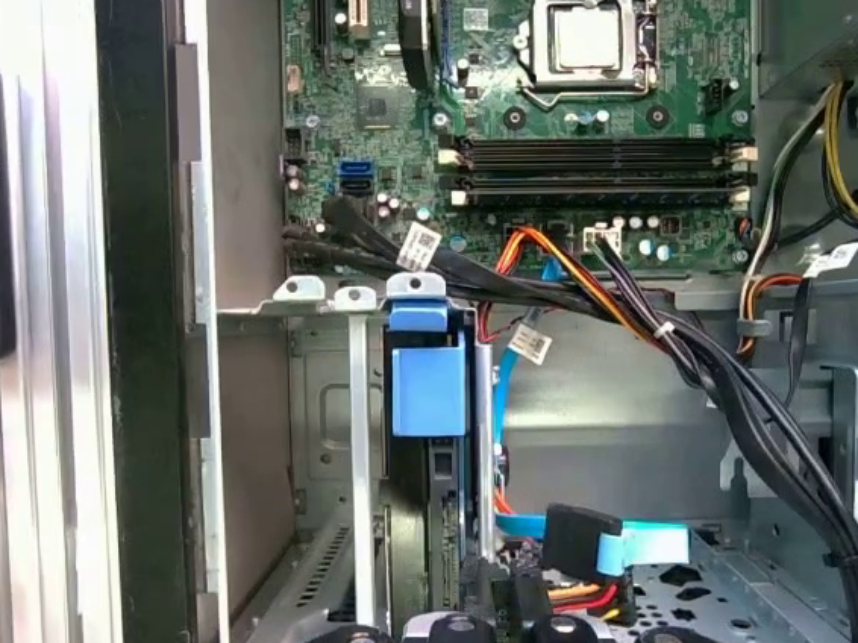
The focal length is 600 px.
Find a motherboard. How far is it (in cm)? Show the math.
Pixel: (479, 106)
Edges: (284, 125), (751, 125)
Size in pixels = 751 − 284 = 467 px
Real size ≈ 24.4 cm
Depth = focal length × real size ÷ size in pixels = 600 × 24.4 ÷ 467 = 31.3 cm
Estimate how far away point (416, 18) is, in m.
0.242
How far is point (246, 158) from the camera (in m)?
0.260
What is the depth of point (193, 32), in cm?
16.2
